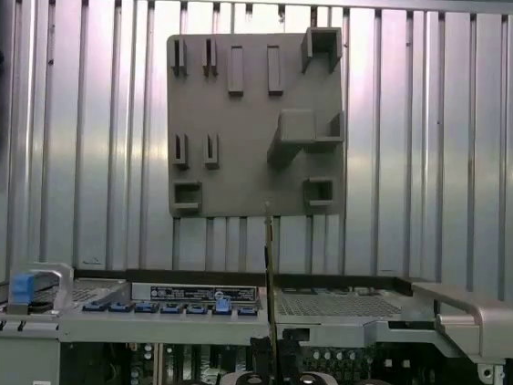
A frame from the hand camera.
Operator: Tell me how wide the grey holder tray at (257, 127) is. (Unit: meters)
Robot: 0.200m.
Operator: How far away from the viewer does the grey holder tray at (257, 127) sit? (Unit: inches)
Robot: 16.8in.
